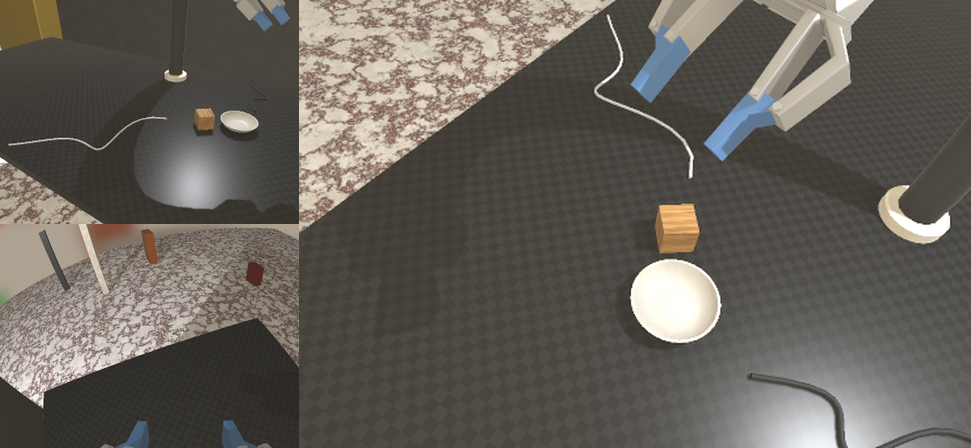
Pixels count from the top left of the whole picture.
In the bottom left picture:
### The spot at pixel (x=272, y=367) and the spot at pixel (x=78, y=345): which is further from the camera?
the spot at pixel (x=78, y=345)

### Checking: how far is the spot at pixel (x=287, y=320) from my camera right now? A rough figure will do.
1.6 metres

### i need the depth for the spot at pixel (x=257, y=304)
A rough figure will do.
1.8 metres

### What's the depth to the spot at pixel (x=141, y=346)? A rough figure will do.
1.7 metres

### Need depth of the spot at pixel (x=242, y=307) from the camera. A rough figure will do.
1.8 metres

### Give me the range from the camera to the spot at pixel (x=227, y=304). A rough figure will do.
1.9 metres

